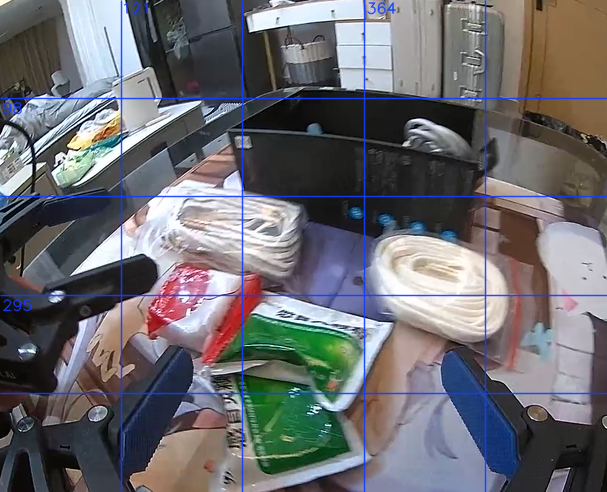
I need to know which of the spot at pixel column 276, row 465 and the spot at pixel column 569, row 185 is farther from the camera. The spot at pixel column 569, row 185, by depth.
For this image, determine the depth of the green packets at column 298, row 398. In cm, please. About 12.7 centimeters from the camera.
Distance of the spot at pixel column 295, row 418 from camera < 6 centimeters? No
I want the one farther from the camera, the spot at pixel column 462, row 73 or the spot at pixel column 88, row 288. The spot at pixel column 462, row 73 is farther.
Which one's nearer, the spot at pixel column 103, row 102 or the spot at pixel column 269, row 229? The spot at pixel column 269, row 229 is in front.
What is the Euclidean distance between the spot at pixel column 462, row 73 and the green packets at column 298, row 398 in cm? Just about 182.8 centimeters.
